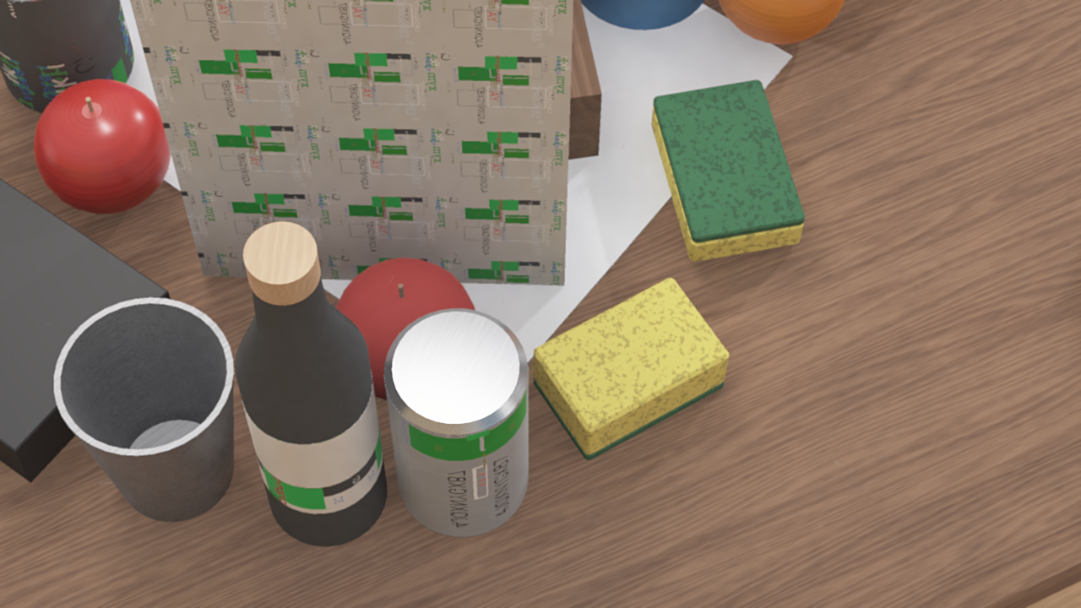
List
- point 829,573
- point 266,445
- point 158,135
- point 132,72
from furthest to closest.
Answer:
1. point 132,72
2. point 158,135
3. point 829,573
4. point 266,445

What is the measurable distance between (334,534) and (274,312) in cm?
19.4

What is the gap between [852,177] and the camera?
3.705 feet

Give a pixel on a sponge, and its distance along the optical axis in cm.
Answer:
(629, 368), 102.8 cm

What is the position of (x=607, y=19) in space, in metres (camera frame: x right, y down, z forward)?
(0.039, -0.164, 1.178)

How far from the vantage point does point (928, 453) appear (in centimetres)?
104.4

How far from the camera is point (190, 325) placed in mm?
976

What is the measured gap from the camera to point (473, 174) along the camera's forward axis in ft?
3.282

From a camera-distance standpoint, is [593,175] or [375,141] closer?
[375,141]

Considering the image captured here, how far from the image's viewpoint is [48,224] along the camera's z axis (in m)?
1.067

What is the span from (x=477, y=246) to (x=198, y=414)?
167 mm

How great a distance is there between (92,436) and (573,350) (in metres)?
0.242

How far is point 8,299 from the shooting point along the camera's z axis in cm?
104.4

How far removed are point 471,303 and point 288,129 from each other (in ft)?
0.439

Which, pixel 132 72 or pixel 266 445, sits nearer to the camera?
pixel 266 445

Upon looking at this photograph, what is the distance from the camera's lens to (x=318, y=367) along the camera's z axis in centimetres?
88.0

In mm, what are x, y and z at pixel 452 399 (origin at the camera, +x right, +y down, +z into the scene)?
(-40, 43, 921)

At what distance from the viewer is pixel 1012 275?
3.602ft
